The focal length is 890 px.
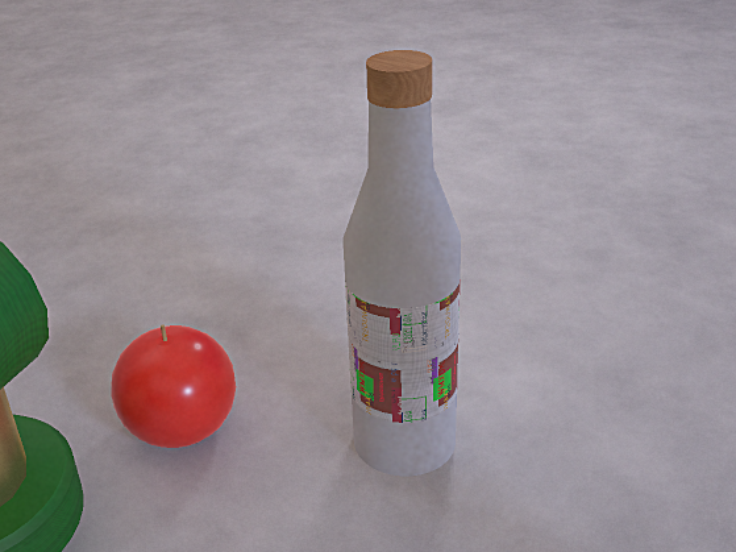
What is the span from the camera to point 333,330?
0.626 m

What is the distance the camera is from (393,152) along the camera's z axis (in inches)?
16.33

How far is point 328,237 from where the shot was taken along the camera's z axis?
0.737m

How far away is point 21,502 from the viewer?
0.446m

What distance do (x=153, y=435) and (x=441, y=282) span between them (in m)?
0.189

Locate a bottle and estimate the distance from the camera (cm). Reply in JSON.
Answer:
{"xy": [402, 279], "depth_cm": 43.5}

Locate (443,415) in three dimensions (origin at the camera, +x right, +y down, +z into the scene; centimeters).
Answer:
(4.1, 7.7, 49.2)

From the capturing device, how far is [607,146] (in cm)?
86.5

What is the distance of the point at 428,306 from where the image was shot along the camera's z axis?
0.446 meters

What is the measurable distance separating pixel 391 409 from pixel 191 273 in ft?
0.905

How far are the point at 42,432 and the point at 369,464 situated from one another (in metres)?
0.187

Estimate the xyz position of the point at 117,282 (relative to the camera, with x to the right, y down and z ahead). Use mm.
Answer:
(-197, 5, 689)

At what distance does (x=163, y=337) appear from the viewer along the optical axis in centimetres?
50.4

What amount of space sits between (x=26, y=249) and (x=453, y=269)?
1.452 feet

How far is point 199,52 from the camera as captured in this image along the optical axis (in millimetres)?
1170
